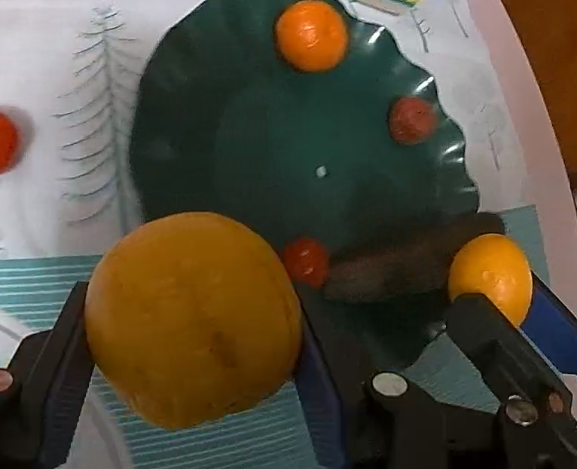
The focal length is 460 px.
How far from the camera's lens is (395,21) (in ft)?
1.197

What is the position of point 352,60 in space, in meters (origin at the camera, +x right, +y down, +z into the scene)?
(0.048, -0.118, 0.306)

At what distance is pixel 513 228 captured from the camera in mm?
387

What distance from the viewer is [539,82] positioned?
5.121ft

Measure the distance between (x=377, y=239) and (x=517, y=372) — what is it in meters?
0.168

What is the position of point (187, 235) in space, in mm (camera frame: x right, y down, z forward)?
(-21, 0, 96)

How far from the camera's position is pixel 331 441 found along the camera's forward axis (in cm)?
8.0

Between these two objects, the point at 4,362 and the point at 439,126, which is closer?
the point at 4,362

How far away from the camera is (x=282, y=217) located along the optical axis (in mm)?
257

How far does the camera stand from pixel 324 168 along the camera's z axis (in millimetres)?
279

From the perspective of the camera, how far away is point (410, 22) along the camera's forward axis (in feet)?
1.231

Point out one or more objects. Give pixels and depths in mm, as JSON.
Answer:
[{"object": "big orange", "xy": [192, 319], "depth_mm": 86}]

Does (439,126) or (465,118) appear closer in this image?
(439,126)

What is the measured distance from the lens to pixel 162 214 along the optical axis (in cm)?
20.4

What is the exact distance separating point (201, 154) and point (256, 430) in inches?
5.92

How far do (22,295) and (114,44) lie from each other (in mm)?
148

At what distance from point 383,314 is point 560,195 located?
0.320 metres

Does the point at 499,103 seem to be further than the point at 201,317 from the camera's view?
Yes
